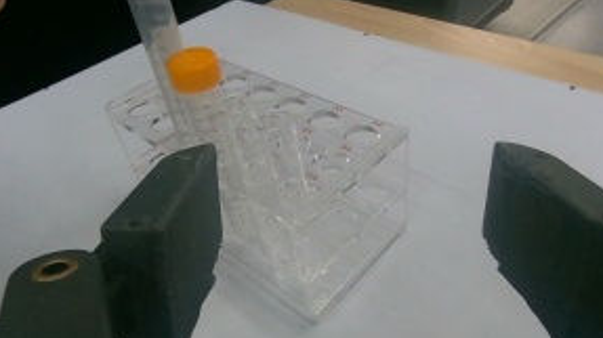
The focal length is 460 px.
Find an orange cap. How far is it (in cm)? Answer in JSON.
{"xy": [192, 66], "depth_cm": 18.2}
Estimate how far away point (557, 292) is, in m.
0.08
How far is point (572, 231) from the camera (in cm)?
7.3
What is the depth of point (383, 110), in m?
0.36
